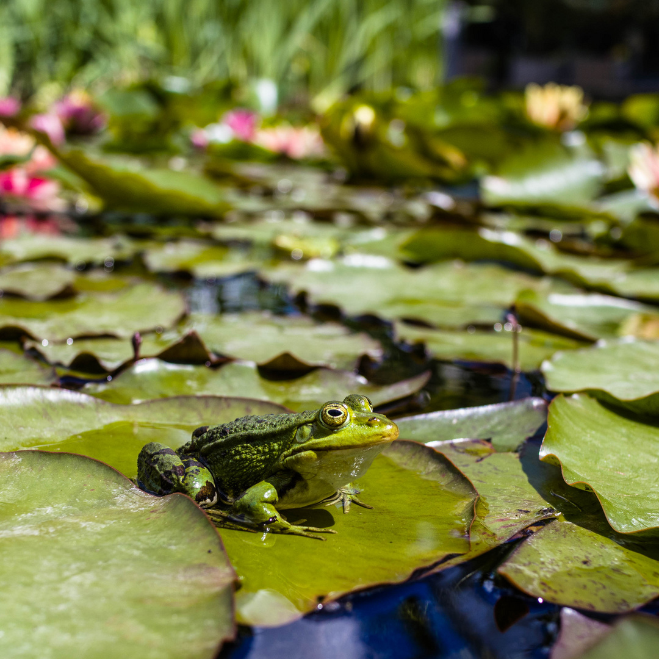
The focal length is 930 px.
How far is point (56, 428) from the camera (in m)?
0.315
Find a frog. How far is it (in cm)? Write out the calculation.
Position in the image: (273, 464)
Edges: (139, 486), (396, 436)
Size in pixels = √((396 − 139)² + (486 − 436)²) = 262 px
Actual size ≈ 8.1 cm
Distance = focal length × actual size / size in pixels = 930 × 8.1 / 262 = 28.8 cm
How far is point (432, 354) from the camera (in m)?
0.440
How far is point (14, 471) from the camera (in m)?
0.267
